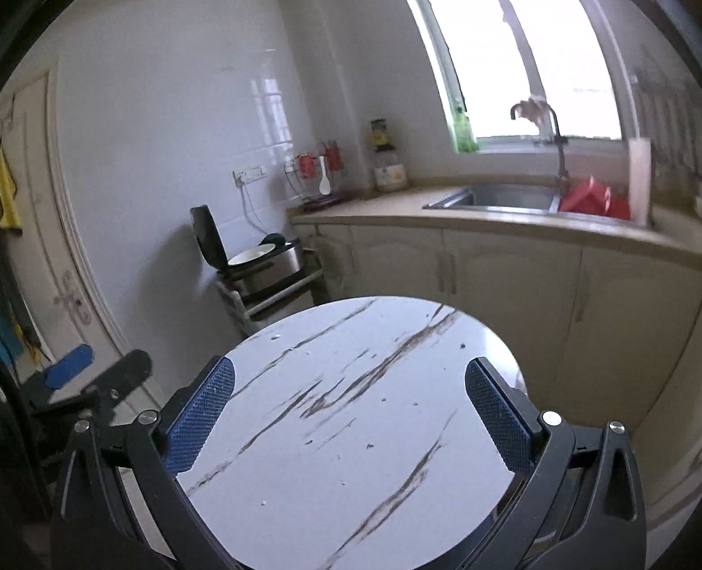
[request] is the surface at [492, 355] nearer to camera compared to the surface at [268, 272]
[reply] yes
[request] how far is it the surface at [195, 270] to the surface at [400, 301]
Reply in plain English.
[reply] The 3D distance between the surface at [195, 270] and the surface at [400, 301] comes to 1016 millimetres.
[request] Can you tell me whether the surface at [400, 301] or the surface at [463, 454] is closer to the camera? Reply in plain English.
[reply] In the comparison between the surface at [400, 301] and the surface at [463, 454], the closer to the camera is the surface at [463, 454].
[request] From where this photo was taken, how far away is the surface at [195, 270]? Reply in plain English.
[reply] The surface at [195, 270] is at a depth of 1155 millimetres.
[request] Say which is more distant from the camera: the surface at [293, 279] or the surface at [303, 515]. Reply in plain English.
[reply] Of the pair the surface at [293, 279] and the surface at [303, 515], the one farther out is the surface at [293, 279].
